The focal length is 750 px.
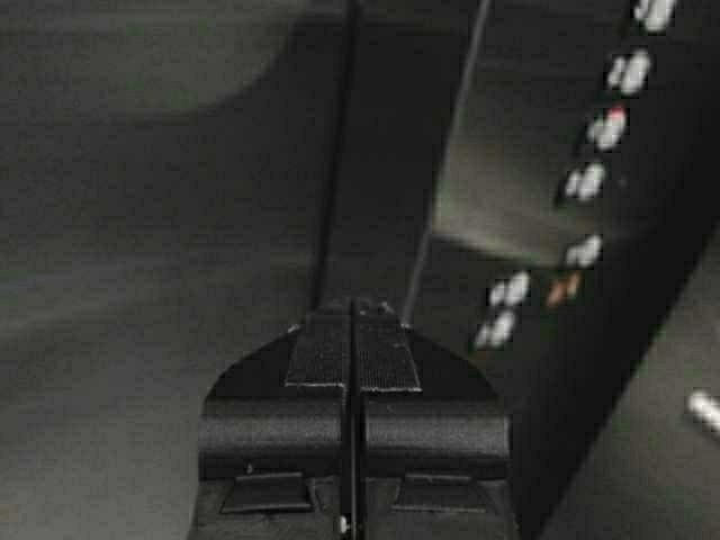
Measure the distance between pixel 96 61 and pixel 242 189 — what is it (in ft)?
0.34

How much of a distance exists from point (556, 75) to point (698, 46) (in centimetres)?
12.0

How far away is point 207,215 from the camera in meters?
0.39

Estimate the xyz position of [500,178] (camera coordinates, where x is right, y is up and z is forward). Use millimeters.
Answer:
(78, 64, 422)

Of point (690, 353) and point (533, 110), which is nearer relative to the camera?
point (533, 110)

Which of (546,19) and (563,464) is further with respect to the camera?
(563,464)

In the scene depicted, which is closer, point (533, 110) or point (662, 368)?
point (533, 110)

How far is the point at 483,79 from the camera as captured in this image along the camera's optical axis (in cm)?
35.3

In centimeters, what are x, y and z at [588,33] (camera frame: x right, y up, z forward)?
(12.0, 13.7, 39.4)

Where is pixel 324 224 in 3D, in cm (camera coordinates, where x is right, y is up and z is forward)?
(-2.2, 4.0, 44.1)

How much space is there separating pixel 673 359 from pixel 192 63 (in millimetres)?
564

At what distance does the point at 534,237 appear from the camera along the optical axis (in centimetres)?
50.2

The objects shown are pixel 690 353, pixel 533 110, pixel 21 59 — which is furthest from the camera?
pixel 690 353

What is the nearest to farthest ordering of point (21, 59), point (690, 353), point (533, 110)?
point (21, 59), point (533, 110), point (690, 353)

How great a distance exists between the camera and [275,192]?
1.335 feet

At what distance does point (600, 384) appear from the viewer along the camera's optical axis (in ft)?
2.67

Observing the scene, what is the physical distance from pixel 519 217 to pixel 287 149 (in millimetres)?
159

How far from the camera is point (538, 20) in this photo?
356 mm

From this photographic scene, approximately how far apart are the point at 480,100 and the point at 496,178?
0.07 m

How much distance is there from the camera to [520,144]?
0.41m

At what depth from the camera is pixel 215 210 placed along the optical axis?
394mm

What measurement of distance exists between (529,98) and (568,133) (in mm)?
59

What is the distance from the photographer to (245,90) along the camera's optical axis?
1.209 feet
